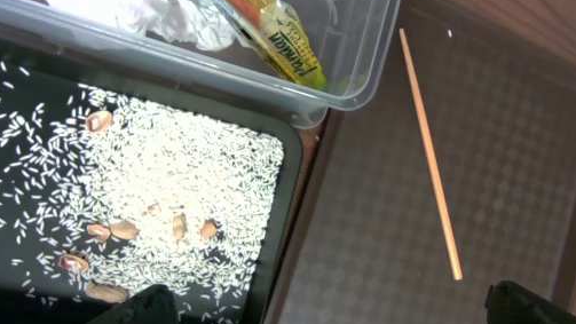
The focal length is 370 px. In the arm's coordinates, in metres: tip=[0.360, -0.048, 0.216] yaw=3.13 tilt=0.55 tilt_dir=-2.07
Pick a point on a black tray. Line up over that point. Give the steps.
Black tray: at (4, 318)
Spot straight below the gripper: (252, 218)
Gap right in the picture ≈ -0.170 m
Gap up in the picture ≈ -0.067 m
Picture right, in the arm's axes = (cos(yaw), sin(yaw)) = (cos(3.13), sin(3.13)) = (-1.000, 0.012)
Picture up, in the arm's axes = (-sin(yaw), cos(yaw)) = (-0.012, -1.000)
Move = gap right * picture right + gap up * picture up = -0.170 * (-1.000, 0.012) + (-0.067) * (-0.012, -1.000) = (0.171, 0.065) m
Target = tip + move = (0.360, -0.048) + (0.171, 0.065) = (0.531, 0.017) m
Distance to move = sqrt(0.171^2 + 0.065^2) = 0.183 m
Already lined up (within 0.02 m)? 0.183 >= 0.02, so no
